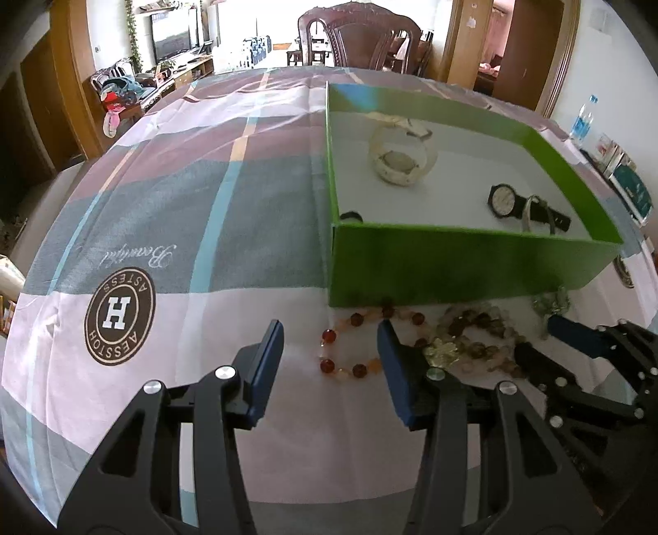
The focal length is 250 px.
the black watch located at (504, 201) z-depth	19.5 cm.
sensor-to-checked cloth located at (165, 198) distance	20.7 cm.
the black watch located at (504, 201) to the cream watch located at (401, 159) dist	10.9 cm.
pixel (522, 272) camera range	12.5 cm.
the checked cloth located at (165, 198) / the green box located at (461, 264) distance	25.4 cm.
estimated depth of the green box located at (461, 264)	11.4 cm.
